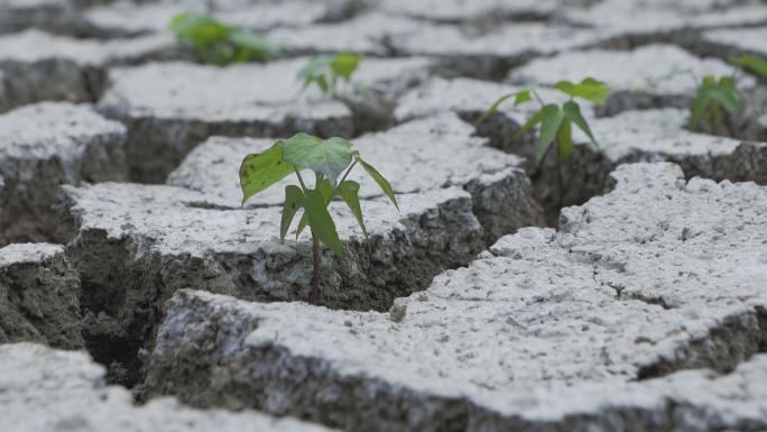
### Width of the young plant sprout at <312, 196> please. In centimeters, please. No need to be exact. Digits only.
9

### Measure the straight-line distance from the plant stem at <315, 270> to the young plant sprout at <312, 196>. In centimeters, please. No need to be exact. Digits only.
6

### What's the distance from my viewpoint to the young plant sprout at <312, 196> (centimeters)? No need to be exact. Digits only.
107

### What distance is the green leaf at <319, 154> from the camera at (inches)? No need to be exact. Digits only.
41

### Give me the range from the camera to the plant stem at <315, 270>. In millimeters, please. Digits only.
1090

